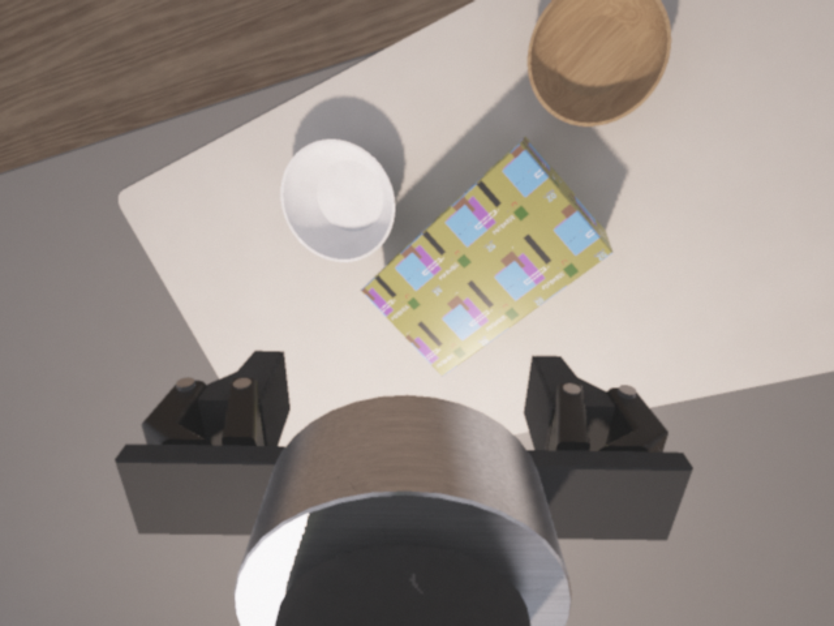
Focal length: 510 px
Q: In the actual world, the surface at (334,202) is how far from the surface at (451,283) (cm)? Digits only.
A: 13.4
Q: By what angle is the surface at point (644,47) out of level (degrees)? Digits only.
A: 41
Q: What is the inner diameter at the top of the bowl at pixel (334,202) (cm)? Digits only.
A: 9.3
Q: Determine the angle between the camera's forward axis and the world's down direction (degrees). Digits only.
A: 27
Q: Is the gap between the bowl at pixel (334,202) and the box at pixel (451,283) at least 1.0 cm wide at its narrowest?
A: yes
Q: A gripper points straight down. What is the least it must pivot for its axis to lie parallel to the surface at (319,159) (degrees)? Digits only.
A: 35
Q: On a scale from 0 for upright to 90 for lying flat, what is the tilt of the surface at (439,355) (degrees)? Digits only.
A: 90
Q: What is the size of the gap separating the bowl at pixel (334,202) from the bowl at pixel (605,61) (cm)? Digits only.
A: 12.0
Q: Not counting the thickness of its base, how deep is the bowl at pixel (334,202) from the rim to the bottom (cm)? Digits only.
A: 2.9
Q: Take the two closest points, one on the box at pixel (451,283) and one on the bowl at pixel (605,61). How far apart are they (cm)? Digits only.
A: 2.4
